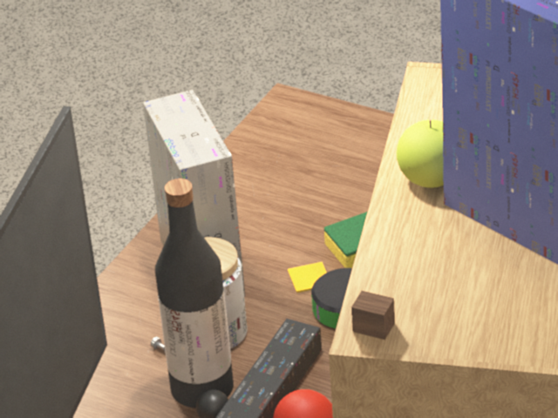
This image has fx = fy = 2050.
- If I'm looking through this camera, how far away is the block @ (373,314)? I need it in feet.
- ~6.6 feet
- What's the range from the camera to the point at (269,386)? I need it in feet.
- ~7.8 feet
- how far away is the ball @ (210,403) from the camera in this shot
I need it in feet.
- ~7.8 feet
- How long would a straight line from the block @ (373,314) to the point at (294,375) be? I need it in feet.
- ~1.4 feet
